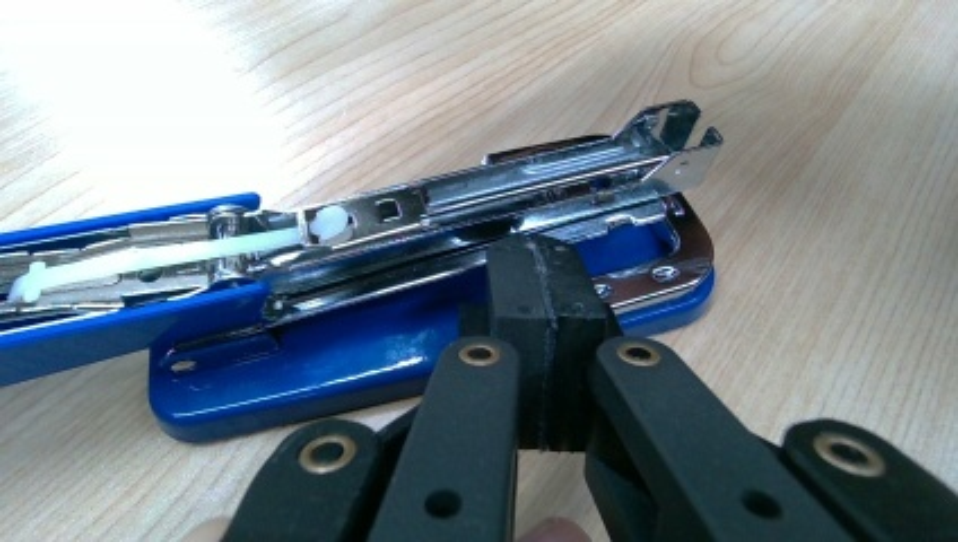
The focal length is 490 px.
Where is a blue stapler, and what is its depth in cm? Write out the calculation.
Position in the image: (288, 310)
Edge pixels: (348, 198), (387, 398)
Size in the image = sqrt((387 - 348)**2 + (398 - 198)**2) = 204 px
Physical size ~ 4.3 cm
Depth = focal length * physical size / size in the image = 490 * 4.3 / 204 = 10.3 cm
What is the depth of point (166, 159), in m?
0.15
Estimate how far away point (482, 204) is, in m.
0.10
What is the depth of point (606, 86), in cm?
17.9
